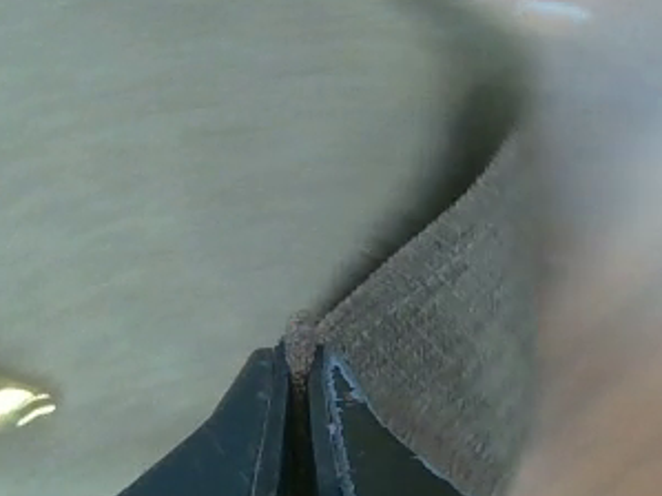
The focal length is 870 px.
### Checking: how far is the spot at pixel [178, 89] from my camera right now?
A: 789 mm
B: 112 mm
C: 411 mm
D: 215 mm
D

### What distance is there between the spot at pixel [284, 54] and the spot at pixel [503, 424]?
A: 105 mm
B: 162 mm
A

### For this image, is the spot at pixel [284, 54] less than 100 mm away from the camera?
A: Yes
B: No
B

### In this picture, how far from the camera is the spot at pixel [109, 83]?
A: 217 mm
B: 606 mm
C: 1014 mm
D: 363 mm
A

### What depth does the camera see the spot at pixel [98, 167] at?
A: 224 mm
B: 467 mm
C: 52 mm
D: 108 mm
A

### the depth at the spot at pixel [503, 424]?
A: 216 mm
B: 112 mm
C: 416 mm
A

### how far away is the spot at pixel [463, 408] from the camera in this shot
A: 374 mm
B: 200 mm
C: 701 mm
B

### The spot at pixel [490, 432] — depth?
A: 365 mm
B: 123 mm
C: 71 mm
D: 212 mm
D

